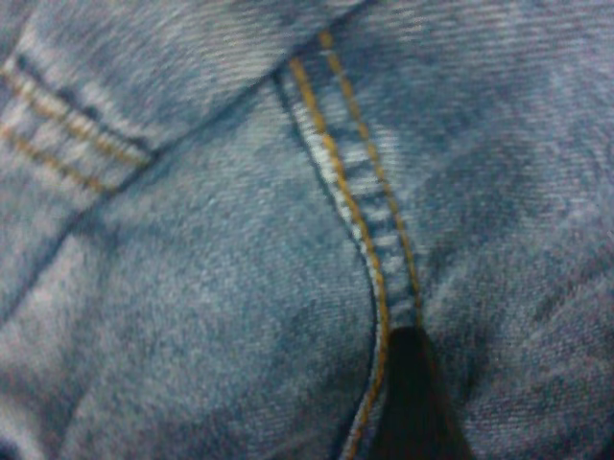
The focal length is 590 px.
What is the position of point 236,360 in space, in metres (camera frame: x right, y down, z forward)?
(-0.016, 0.026, 0.122)

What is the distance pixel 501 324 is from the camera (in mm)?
117

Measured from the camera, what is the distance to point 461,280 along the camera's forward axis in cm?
11.7

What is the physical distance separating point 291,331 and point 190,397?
0.086 ft

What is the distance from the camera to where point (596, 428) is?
4.79 inches

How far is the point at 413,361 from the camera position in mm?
108

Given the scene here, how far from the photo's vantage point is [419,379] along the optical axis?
102mm

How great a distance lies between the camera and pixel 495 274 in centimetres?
11.6

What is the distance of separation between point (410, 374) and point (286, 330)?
2.9 centimetres

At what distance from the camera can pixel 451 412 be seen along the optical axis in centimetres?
9.4

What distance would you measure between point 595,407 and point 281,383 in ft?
0.212

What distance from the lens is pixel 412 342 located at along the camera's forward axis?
11.6cm

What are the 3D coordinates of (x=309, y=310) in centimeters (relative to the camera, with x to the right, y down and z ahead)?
(-0.1, 1.5, 12.0)

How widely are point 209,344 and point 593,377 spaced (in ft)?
0.257

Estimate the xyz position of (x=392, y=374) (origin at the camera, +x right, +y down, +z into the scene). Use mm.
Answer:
(14, 25, 106)

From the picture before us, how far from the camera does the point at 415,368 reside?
106 millimetres

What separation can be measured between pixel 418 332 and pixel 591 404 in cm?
3.8
